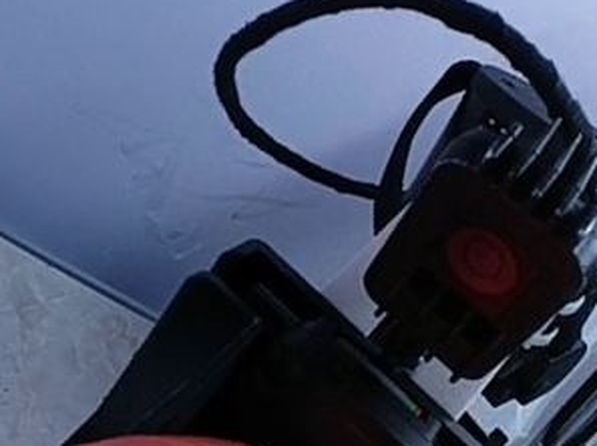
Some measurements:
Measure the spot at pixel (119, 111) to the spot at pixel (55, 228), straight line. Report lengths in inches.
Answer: Looks like 5.7 inches.
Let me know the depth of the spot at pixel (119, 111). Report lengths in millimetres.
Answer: It's 643 millimetres away.
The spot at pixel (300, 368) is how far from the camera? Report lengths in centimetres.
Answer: It's 17.0 centimetres away.
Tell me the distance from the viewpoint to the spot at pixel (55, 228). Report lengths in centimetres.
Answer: About 69.3 centimetres.
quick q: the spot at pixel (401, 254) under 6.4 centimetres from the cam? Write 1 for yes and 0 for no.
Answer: 0
